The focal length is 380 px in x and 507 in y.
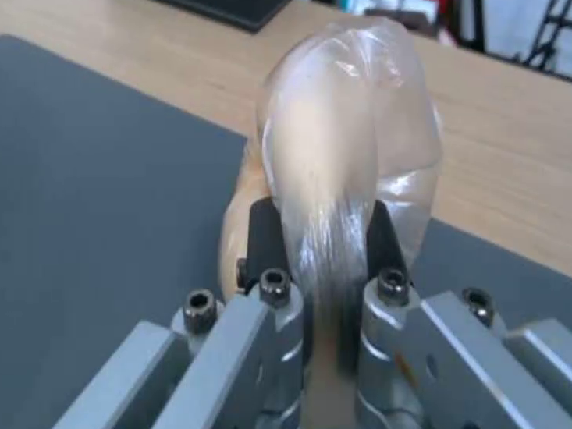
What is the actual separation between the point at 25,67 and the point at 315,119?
286 millimetres

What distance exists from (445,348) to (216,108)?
0.800ft

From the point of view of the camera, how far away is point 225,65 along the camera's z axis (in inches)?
12.96

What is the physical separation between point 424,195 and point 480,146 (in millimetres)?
184

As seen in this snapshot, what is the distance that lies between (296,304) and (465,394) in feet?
0.129

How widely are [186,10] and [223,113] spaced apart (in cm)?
16.4

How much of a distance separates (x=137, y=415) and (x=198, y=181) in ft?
0.580

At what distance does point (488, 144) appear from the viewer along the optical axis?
29.6cm

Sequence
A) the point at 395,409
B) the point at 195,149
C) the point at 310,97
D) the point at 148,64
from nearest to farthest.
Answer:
the point at 395,409
the point at 310,97
the point at 195,149
the point at 148,64

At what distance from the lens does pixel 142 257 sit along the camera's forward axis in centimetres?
20.0

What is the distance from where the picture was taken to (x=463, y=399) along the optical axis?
0.071 metres

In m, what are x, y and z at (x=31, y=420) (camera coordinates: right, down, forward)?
(-0.100, 0.061, 0.149)

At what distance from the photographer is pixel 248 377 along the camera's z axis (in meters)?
0.074

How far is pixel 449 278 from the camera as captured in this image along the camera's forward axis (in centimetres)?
21.2

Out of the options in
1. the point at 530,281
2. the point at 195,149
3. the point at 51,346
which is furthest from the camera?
the point at 195,149

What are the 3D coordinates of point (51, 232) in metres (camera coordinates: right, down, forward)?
(-0.127, 0.007, 0.203)

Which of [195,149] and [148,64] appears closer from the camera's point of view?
[195,149]

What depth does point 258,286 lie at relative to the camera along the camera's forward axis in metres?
0.097

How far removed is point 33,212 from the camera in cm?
21.0

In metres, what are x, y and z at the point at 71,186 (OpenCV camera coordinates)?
(-0.128, -0.012, 0.224)

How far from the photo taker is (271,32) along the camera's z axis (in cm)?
38.0

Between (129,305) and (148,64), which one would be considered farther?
(148,64)

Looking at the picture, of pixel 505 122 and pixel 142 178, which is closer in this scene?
pixel 142 178
